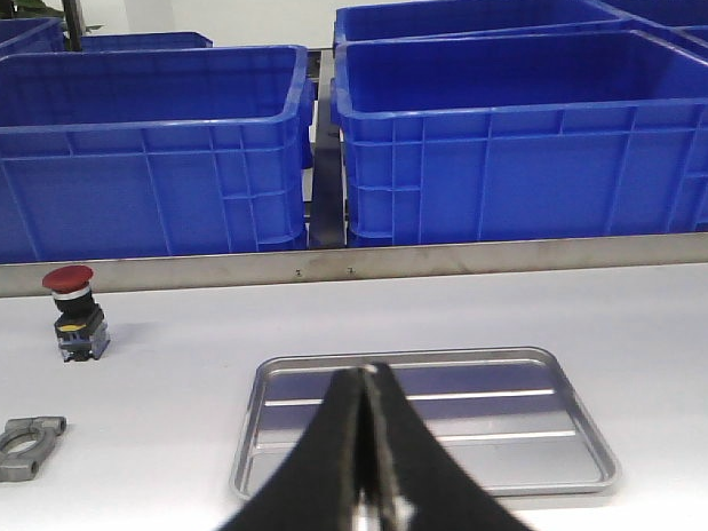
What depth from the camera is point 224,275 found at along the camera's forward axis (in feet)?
1.985

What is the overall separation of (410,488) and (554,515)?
0.975 feet

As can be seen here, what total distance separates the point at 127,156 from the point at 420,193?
289mm

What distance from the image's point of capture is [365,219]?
594 millimetres

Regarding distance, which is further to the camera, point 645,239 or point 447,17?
point 447,17

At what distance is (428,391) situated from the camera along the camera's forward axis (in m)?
0.426

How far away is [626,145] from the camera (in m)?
0.547

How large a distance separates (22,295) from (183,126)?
0.871 feet

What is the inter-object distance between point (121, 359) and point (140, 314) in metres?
0.079

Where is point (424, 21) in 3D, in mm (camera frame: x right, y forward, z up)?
(133, 1058, 460)

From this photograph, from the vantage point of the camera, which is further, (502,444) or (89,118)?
(89,118)

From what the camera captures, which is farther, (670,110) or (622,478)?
(670,110)

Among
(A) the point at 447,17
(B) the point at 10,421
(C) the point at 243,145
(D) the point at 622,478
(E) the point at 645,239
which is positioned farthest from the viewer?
(A) the point at 447,17

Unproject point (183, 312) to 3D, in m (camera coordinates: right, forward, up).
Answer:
(-0.168, 0.556, -0.047)

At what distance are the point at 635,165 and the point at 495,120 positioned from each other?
0.152 meters

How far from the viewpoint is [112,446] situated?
390 millimetres

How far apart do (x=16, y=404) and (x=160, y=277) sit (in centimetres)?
19.9

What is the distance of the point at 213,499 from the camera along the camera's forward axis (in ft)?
1.132

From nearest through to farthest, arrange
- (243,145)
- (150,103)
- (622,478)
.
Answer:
(622,478)
(243,145)
(150,103)

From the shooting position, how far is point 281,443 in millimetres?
382

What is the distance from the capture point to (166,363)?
479 mm

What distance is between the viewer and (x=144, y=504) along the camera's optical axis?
1.129 feet

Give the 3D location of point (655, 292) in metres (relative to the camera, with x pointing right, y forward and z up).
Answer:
(0.294, 0.555, -0.026)
